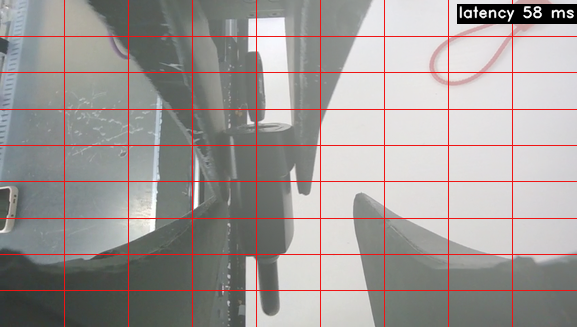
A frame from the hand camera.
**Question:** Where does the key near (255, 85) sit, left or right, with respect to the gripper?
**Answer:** left

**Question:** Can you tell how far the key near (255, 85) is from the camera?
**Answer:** roughly 0.117 m

